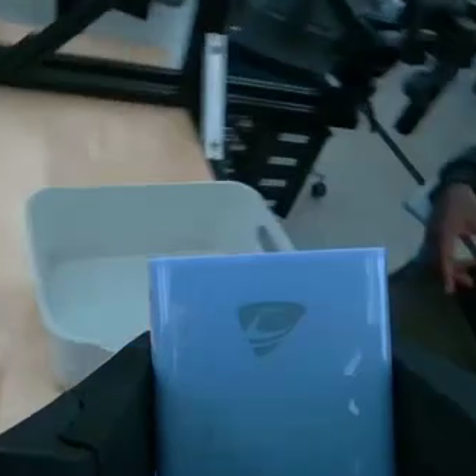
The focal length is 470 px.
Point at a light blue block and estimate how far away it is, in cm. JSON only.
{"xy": [271, 320], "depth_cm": 8.4}
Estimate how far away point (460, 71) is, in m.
0.532
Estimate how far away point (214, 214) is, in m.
0.433
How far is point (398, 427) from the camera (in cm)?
8.7
